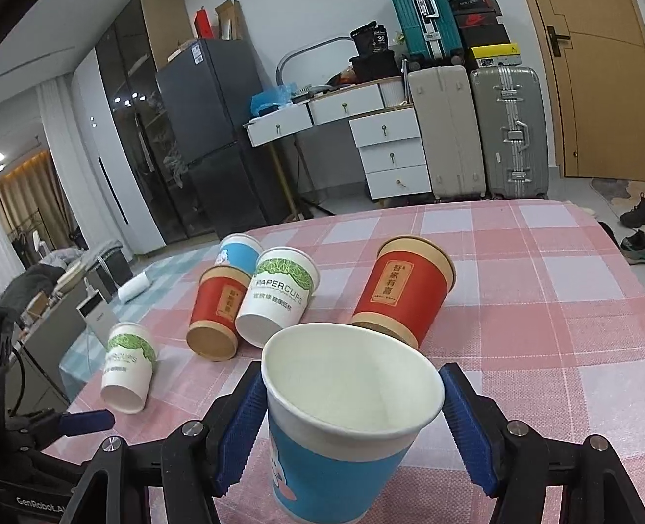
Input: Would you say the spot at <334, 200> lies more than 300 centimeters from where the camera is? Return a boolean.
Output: false
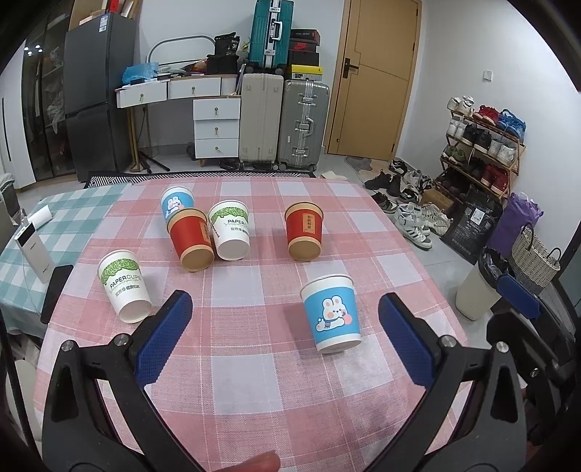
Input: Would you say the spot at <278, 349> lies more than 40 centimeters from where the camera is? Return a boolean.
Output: false
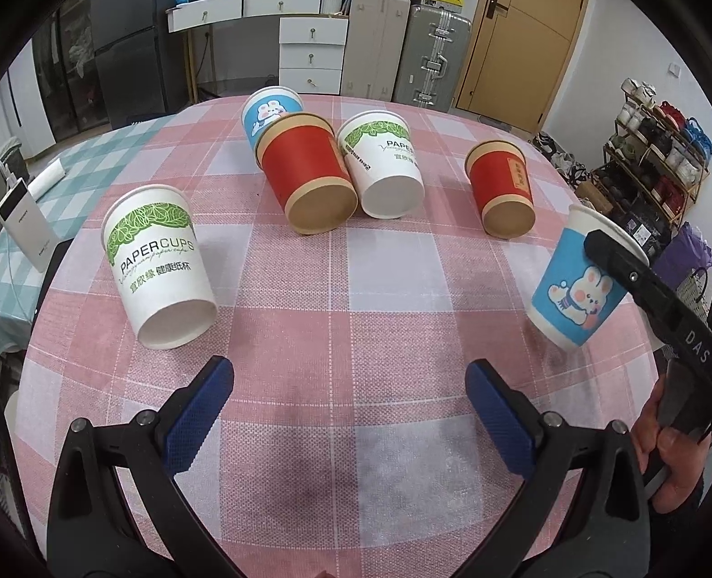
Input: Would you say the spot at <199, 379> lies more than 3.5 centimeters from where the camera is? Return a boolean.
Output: true
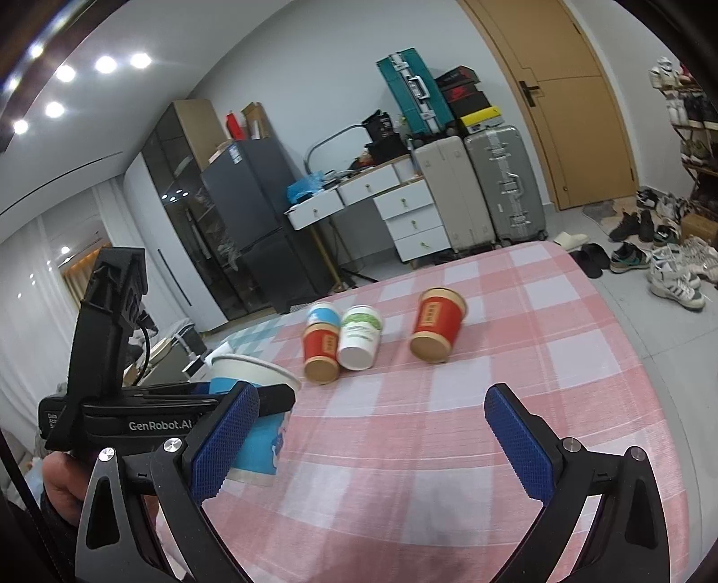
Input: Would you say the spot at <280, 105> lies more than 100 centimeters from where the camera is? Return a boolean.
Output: true
